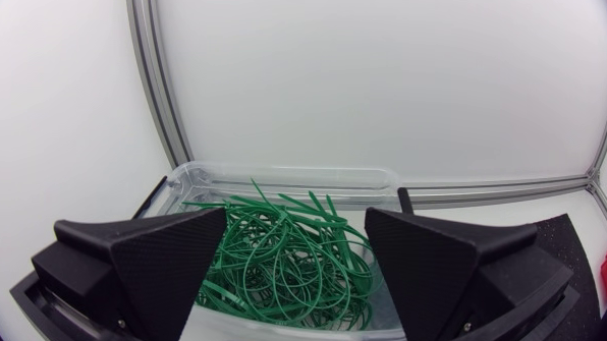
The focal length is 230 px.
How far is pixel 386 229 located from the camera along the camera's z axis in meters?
0.091

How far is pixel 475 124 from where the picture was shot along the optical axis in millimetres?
346

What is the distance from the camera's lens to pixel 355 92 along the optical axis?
0.349m

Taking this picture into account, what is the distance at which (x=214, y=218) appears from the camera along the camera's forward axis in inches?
3.69

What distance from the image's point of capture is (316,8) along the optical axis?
0.898 ft

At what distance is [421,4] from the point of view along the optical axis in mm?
243

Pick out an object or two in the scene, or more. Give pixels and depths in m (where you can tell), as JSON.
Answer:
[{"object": "bin", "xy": [285, 175], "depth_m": 0.266}, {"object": "ties", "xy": [285, 253]}]

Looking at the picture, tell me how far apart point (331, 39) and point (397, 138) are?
208 millimetres

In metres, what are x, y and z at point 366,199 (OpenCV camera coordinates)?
(0.075, 0.035, 0.268)

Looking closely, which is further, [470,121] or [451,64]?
[470,121]

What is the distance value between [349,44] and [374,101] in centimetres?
10.2

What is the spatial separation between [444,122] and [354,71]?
19.1 centimetres

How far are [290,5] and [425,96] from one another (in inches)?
10.18

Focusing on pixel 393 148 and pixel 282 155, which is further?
pixel 282 155

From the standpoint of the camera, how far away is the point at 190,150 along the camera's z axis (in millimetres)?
458

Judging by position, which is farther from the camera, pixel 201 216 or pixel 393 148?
pixel 393 148

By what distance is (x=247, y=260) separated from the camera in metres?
0.208

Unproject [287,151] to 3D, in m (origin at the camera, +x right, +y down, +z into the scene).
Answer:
(-0.030, -0.036, 0.435)
